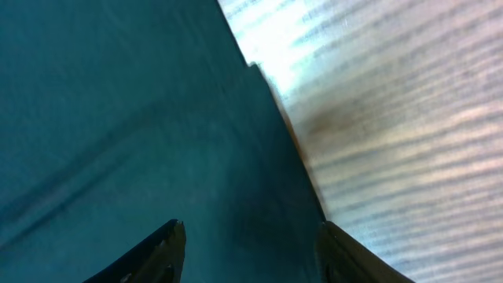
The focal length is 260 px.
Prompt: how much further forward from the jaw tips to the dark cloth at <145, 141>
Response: 2.7 inches forward.

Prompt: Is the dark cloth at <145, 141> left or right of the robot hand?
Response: Easy: left.

